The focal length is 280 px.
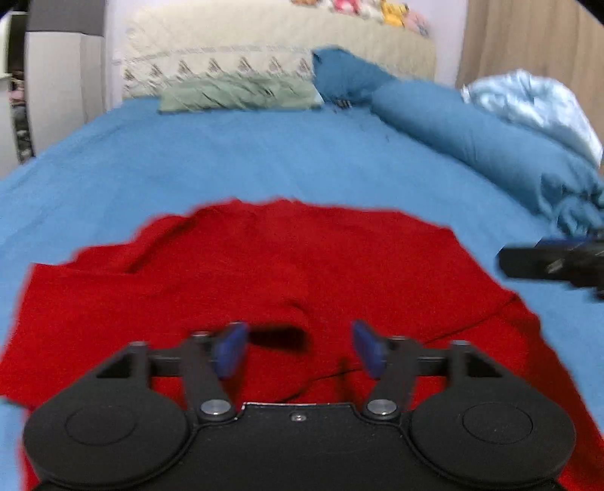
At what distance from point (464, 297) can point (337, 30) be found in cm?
155.8

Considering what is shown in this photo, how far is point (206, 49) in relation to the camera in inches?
42.55

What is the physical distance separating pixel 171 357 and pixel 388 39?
1780 millimetres

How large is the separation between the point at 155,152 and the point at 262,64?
41.08 inches

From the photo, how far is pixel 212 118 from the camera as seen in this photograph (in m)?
0.782

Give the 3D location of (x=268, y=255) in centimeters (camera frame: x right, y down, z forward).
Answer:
(-2.8, -0.7, 25.8)

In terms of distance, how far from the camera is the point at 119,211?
1.019ft

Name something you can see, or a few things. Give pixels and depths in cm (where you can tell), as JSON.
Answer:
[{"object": "blue bed sheet", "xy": [264, 159], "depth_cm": 49.0}, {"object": "red garment", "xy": [287, 264]}]

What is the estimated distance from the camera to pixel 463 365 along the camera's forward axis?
0.078 meters

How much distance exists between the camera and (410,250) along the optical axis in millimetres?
283

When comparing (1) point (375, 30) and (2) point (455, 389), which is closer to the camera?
(2) point (455, 389)

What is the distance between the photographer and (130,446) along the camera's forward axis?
42mm

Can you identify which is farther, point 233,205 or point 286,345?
point 233,205

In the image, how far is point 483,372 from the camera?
7.8 centimetres

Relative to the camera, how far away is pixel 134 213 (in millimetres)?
308

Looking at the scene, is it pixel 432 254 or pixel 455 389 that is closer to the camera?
pixel 455 389

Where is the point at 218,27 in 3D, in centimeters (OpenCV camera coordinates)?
(-41.8, -121.1, 102.4)

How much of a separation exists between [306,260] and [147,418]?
0.211m
